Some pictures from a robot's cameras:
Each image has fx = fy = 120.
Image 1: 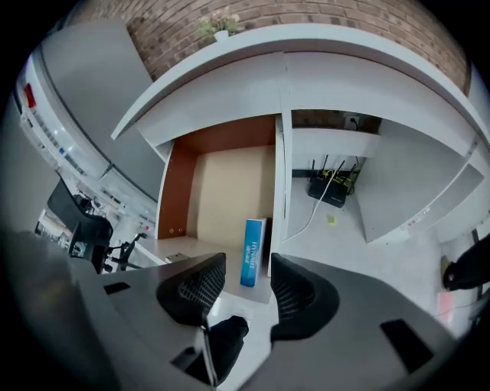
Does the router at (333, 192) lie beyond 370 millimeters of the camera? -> yes
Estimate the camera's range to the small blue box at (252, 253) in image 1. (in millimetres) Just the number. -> 145
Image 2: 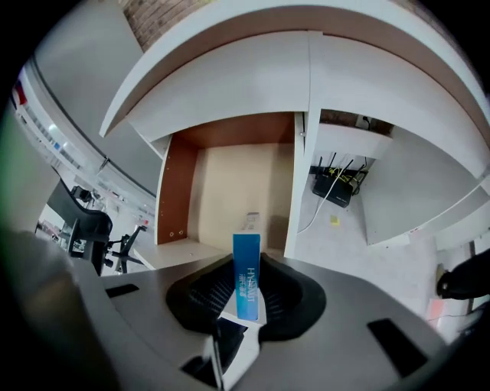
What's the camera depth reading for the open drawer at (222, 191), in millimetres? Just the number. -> 307
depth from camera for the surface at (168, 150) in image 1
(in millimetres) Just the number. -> 293
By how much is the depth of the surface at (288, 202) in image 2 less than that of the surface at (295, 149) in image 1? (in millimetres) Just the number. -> 460
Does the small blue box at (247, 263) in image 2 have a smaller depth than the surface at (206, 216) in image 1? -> yes
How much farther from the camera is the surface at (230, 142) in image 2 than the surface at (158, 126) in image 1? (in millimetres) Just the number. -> 104
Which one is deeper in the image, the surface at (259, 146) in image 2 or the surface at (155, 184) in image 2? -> surface at (155, 184) in image 2
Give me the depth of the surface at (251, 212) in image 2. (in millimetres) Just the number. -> 276
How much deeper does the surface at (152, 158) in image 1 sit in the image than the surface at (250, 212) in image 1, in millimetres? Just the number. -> 256
